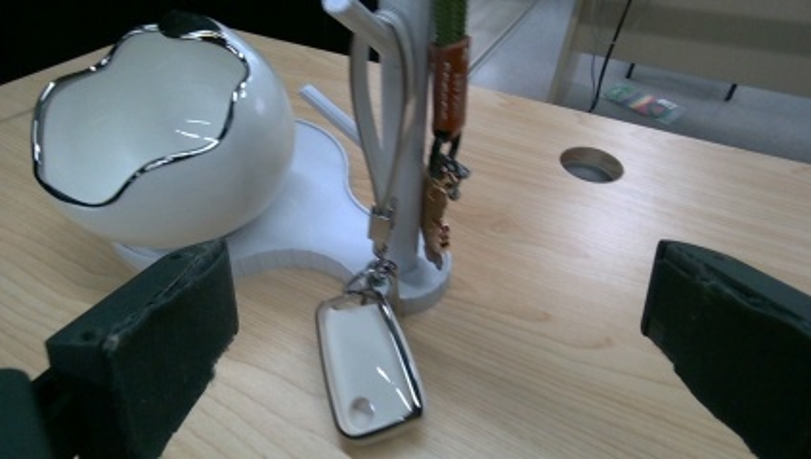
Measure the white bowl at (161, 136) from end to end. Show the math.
Physical size ≈ 12.0 cm
Endpoints: (61, 210), (273, 72)
Size in pixels = sqrt((273 - 61)^2 + (210 - 72)^2) = 253 px
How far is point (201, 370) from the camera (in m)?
0.075
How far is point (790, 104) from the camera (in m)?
1.783
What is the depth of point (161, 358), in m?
0.064
